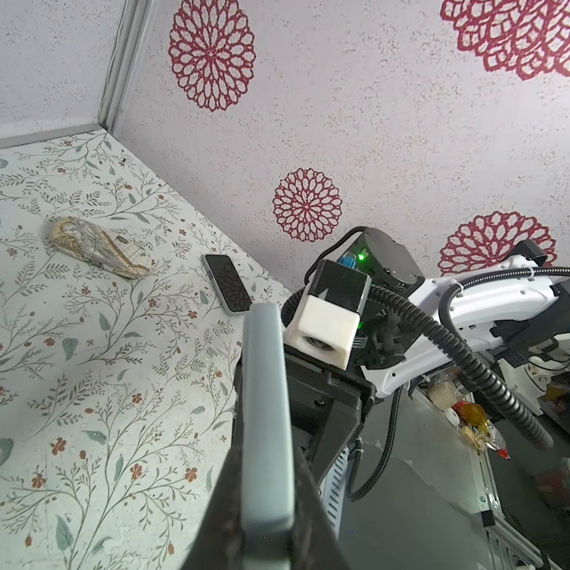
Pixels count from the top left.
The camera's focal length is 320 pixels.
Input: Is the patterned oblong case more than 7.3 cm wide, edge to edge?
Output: no
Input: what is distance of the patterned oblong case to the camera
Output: 52.9 cm
